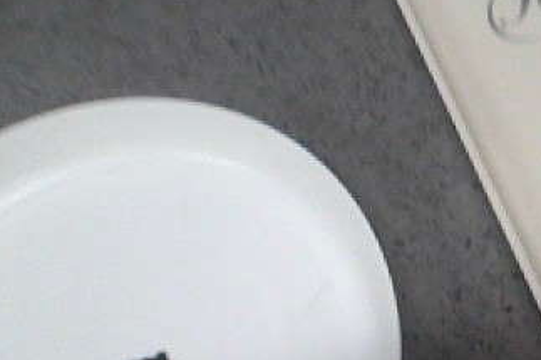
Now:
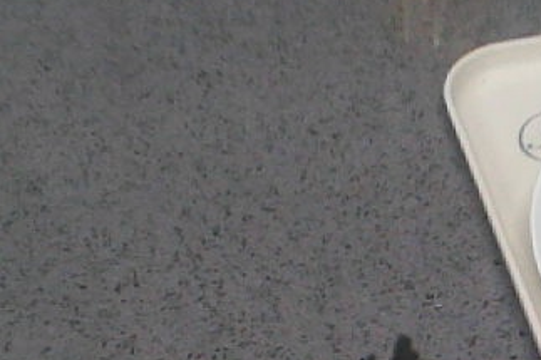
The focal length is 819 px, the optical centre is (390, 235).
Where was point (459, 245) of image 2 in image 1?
[429, 174]
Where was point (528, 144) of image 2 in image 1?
[500, 21]
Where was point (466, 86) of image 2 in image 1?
out of view
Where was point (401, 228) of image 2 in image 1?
[356, 162]
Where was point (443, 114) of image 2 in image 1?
out of view
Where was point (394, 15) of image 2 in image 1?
out of view
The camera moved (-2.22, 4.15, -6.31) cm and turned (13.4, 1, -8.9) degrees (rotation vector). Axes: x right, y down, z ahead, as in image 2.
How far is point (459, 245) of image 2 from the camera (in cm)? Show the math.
In image 1: (429, 174)
Lens distortion: small
Corrected for the turn = (429, 174) rotated by (-13.4, -1, 8.9) degrees = (409, 372)
Shift in y = 372 − 245 = 127 px
Pixels from centre = 372 − 235 = 137 px
Depth = (focal length × move down − pixels from centre × move ahead) ÷ shift = (819 × 4.15 − 137 × (-6.31)) ÷ 127 = (3398.85 − (-864.47)) ÷ 127 = 4263.32 ÷ 127 = 33.6 cm
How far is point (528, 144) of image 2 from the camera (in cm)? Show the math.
In image 1: (500, 21)
Lens distortion: small
Corrected for the turn = (500, 21) rotated by (-13.4, -1, 8.9) degrees = (499, 234)
Shift in y = 234 − 144 = 90 px
Pixels from centre = 234 − 235 = -1 px
Depth = (focal length × move down − pixels from centre × move ahead) ÷ shift = (819 × 4.15 − (-1) × (-6.31)) ÷ 90 = (3398.85 − 6.31) ÷ 90 = 3392.54 ÷ 90 = 37.7 cm
